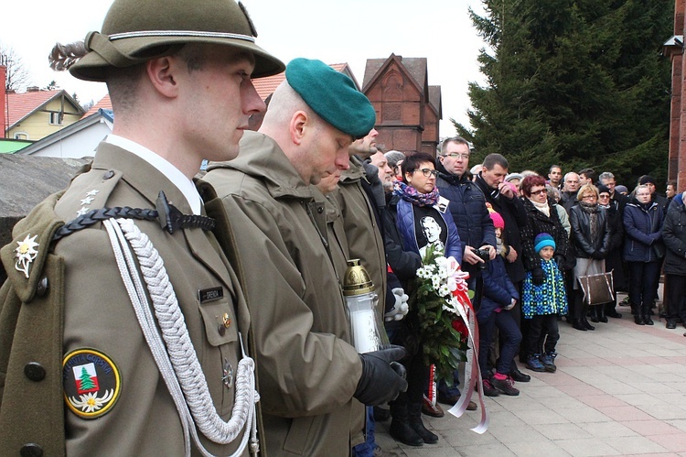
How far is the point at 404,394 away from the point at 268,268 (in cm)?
346

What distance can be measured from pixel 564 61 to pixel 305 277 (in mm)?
23420

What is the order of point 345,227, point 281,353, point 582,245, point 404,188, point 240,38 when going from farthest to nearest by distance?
point 582,245 > point 404,188 > point 345,227 > point 281,353 > point 240,38

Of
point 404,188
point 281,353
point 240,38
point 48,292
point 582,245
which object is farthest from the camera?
point 582,245

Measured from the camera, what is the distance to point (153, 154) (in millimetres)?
1414

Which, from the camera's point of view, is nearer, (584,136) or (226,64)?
(226,64)

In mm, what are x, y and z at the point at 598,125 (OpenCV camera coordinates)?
(9258, -3710, 24344)

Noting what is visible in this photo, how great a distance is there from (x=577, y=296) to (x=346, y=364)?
8555 millimetres

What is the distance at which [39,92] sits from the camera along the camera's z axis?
40312 mm

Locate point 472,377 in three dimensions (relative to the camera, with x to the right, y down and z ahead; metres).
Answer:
(0.83, 0.95, 4.29)

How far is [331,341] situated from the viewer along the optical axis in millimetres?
2055

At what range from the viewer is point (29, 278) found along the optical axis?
3.66ft

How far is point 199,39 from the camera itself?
4.49 feet

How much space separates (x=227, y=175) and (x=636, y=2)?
29791mm

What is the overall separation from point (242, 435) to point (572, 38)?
24656 mm

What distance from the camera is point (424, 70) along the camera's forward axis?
16.0m

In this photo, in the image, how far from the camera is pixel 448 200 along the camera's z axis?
6262 millimetres

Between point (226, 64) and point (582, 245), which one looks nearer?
point (226, 64)

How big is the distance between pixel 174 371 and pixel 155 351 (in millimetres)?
69

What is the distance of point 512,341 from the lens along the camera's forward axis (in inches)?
265

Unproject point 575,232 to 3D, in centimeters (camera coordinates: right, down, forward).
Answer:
(336, 5, 971)

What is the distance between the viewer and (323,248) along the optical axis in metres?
2.39

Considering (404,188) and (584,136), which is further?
(584,136)
